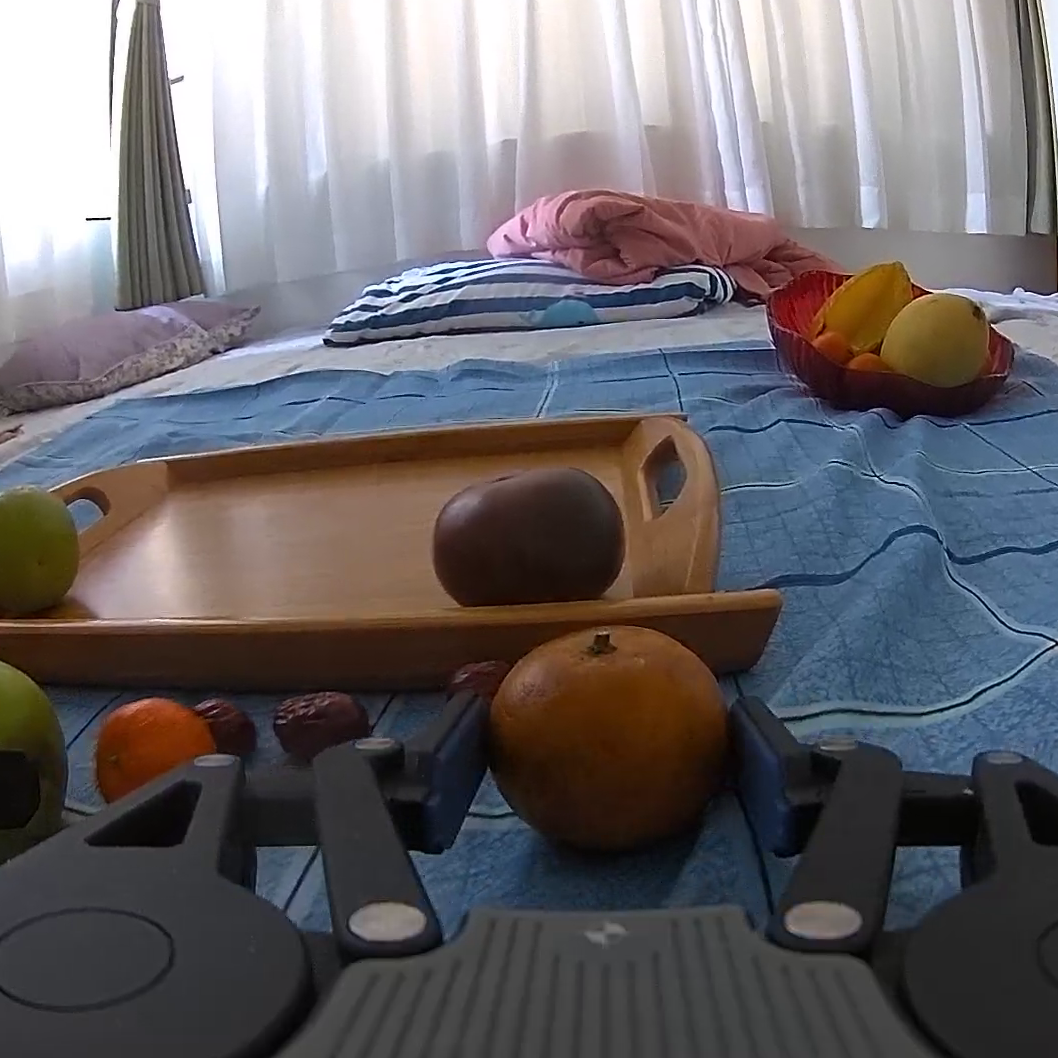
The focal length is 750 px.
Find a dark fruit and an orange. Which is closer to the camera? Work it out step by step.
Dark fruit: pixel (536, 534), depth ≈ 23.2 cm
Orange: pixel (608, 728), depth ≈ 12.3 cm
Comparison: 12.3 < 23.2
Closer: orange
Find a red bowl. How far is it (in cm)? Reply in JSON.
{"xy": [792, 308], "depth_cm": 63.6}
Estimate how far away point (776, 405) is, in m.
0.52
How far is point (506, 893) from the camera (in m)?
0.14
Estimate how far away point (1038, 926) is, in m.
0.05
